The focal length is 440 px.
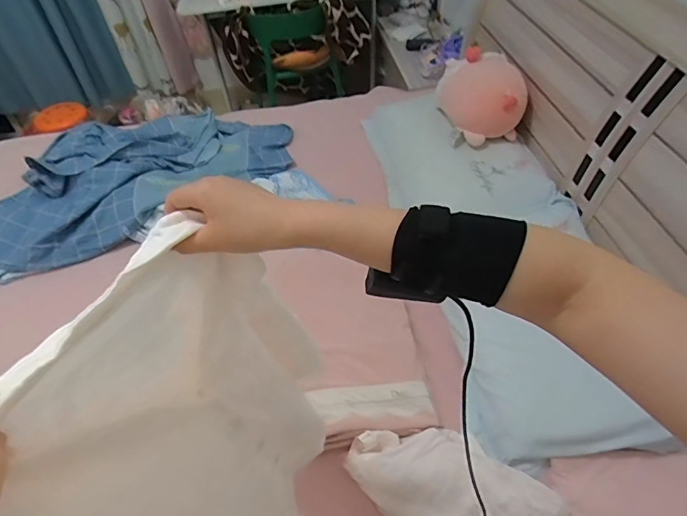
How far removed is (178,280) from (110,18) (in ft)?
8.325

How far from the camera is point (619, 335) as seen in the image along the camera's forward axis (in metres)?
0.280

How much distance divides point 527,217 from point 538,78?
433 millimetres

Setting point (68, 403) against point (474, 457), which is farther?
point (474, 457)

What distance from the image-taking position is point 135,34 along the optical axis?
242.0cm

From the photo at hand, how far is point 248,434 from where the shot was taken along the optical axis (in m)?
0.513

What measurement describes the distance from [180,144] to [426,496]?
1474 millimetres

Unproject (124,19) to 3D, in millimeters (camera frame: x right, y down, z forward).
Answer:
(-1160, -1254, 2350)

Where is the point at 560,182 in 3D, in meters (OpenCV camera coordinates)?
(0.631, -0.218, 1.305)

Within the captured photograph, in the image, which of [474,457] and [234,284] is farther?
[474,457]

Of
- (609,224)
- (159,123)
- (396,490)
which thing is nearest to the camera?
(396,490)

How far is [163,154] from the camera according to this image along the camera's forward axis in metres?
1.589

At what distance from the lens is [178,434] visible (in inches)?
17.25

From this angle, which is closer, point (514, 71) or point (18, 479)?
point (18, 479)

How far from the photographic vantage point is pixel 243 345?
0.454m

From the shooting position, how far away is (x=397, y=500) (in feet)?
2.670

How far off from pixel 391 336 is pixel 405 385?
160mm

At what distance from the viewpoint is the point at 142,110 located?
96.05 inches

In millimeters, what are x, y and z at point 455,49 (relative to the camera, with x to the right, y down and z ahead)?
(465, -859, 1875)

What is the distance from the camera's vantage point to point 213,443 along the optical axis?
474 millimetres

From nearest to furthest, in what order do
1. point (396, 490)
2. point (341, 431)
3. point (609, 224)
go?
1. point (396, 490)
2. point (341, 431)
3. point (609, 224)

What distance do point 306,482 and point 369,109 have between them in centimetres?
151.2

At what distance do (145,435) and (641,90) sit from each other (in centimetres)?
117.5
